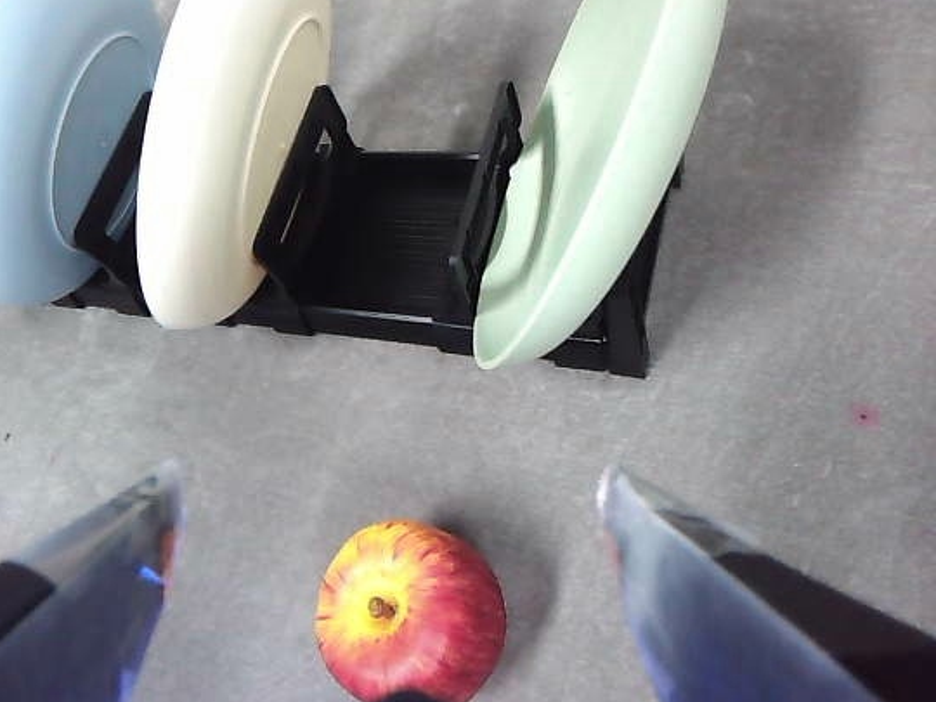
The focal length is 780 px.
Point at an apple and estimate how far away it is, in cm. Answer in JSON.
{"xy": [413, 612], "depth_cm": 27.9}
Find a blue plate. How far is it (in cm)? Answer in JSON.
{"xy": [33, 117], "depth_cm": 35.3}
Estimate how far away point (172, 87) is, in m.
0.274
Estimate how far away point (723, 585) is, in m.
0.095
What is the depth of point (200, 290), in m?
0.332
